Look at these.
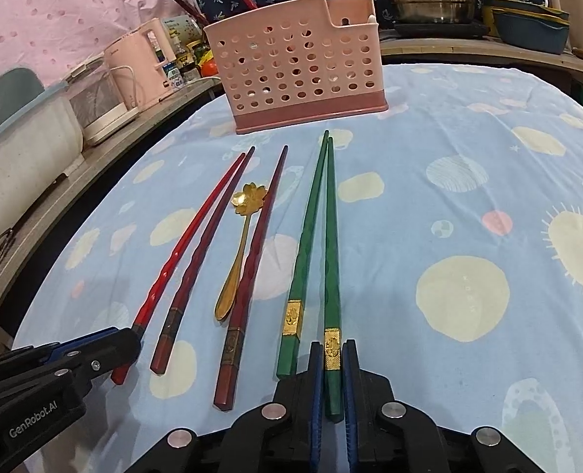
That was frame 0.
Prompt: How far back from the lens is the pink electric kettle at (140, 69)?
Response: 668mm

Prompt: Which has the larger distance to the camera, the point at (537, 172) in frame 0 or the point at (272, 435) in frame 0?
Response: the point at (537, 172) in frame 0

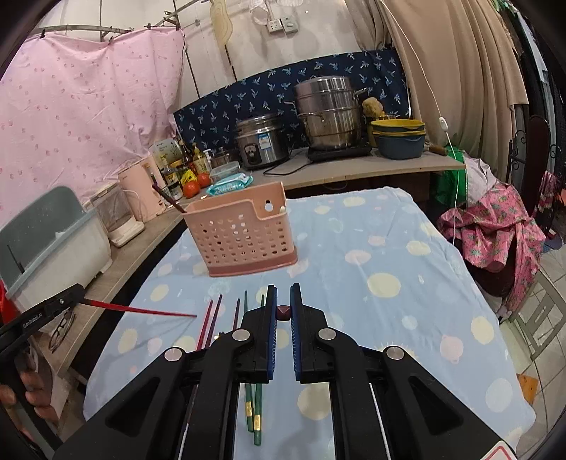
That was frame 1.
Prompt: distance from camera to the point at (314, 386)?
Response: 214mm

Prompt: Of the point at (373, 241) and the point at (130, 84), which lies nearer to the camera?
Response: the point at (373, 241)

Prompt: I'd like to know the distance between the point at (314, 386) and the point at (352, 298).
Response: 144mm

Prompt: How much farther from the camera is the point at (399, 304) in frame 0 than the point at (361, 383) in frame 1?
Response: 84mm

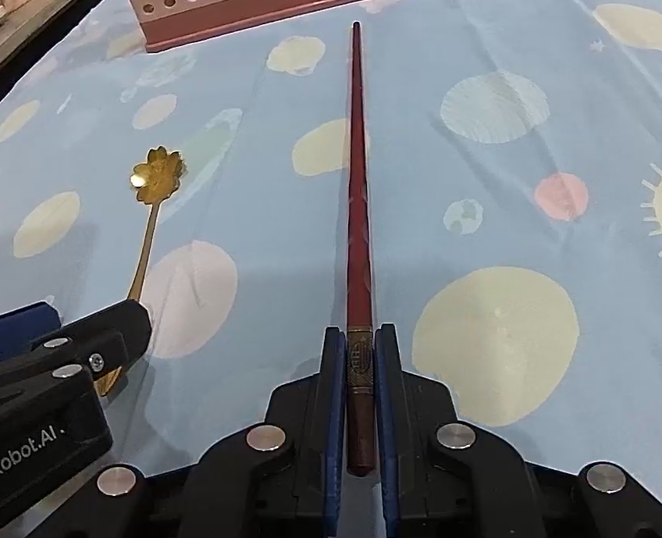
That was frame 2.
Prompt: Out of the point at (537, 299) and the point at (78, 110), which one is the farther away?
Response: the point at (78, 110)

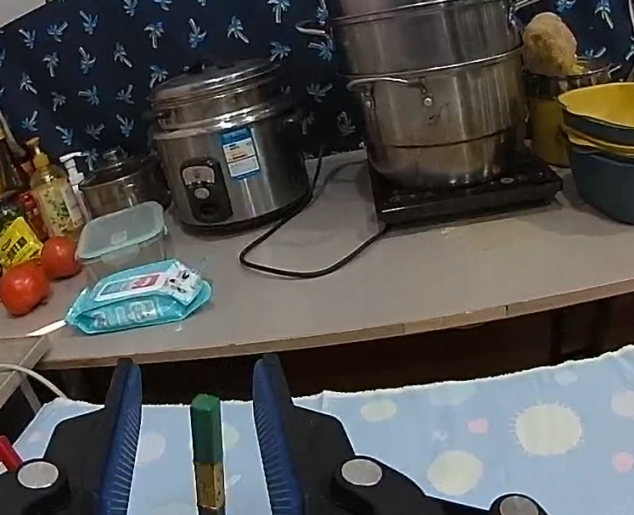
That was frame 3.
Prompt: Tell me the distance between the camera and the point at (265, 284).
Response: 693mm

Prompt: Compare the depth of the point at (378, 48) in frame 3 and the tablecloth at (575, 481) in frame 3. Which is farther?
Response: the point at (378, 48) in frame 3

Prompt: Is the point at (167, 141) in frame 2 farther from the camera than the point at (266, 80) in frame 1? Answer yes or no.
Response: no

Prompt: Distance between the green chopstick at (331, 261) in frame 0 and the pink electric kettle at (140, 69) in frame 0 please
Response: 824mm

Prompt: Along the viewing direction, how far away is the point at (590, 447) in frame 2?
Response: 104mm

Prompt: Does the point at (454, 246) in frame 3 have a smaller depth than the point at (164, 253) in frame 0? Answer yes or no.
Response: no

